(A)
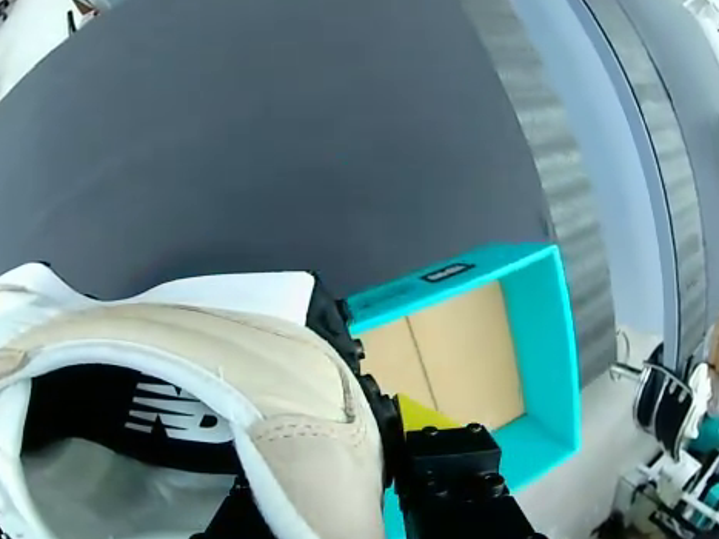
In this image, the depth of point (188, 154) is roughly 14.6 inches.
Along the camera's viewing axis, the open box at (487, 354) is 17.3 inches out.
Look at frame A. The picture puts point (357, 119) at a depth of 15.7 inches.
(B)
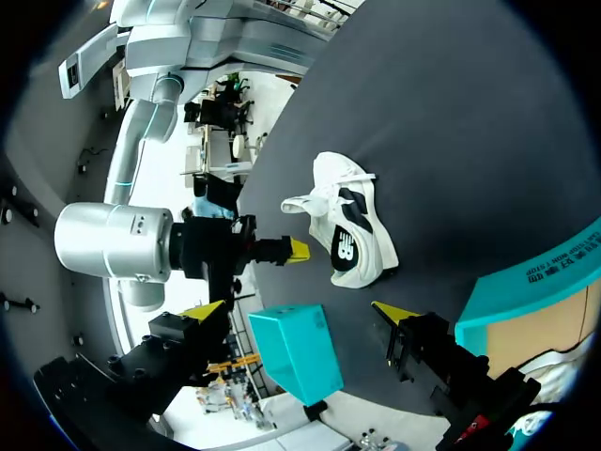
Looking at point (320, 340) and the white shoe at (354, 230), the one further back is point (320, 340).
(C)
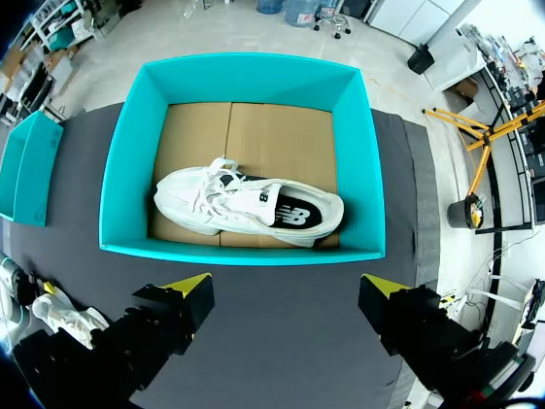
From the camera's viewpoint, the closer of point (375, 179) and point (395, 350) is point (395, 350).
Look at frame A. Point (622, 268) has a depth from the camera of 27.6 inches.
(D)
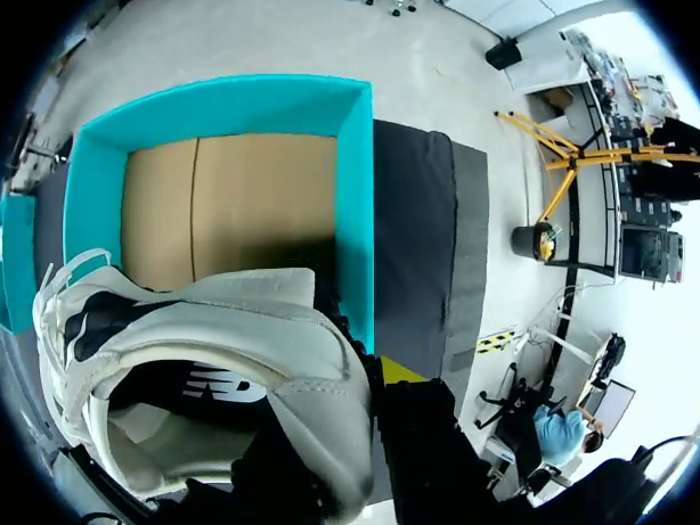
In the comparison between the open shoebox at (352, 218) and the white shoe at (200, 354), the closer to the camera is the white shoe.
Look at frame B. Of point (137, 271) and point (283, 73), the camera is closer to point (137, 271).
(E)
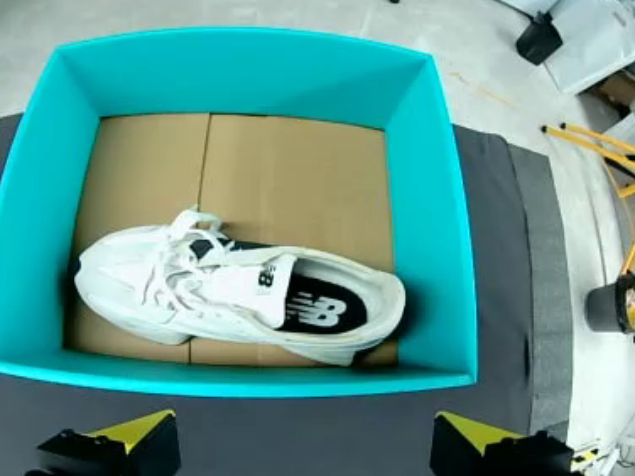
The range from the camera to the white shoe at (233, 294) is 9.5 inches.
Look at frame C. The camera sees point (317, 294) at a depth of 13.5 inches.
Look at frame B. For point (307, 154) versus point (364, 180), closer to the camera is point (364, 180).
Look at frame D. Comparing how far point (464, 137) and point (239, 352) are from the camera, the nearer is point (239, 352).
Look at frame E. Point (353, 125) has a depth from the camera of 16.5 inches.
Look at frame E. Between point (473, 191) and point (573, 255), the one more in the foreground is point (473, 191).
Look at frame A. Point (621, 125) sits 21.6 inches from the camera.
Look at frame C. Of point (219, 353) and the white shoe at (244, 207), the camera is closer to the white shoe at (244, 207).
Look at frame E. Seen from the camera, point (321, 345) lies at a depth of 10.0 inches.
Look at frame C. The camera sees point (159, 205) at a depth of 11.3 inches.
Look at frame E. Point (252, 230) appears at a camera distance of 14.2 inches.
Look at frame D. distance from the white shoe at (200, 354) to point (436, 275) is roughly 15.1 inches
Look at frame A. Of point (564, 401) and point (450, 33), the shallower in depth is point (564, 401).
